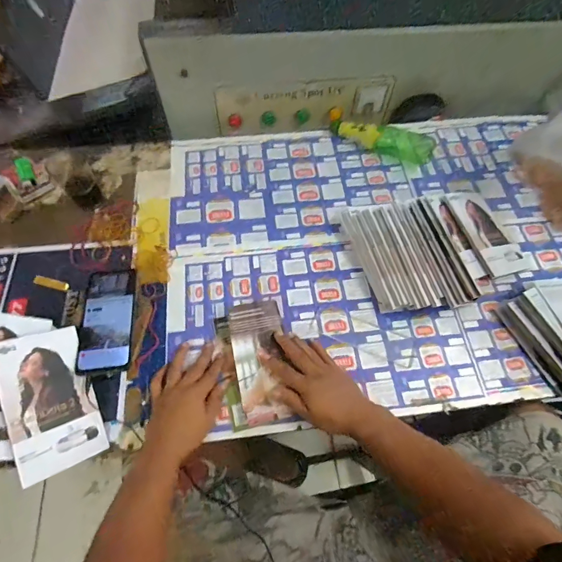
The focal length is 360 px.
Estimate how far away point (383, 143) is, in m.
0.722
